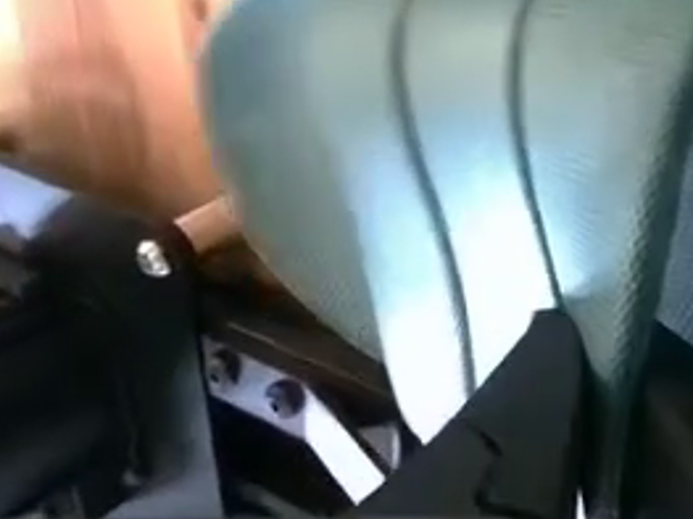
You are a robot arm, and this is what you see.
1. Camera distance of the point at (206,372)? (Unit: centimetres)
23.8 cm
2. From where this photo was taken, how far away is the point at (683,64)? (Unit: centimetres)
8.4 cm
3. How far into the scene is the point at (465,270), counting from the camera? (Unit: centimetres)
12.3 cm
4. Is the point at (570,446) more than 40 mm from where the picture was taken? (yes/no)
yes
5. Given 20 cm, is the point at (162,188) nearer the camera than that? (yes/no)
no
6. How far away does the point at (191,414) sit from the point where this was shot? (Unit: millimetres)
248 mm
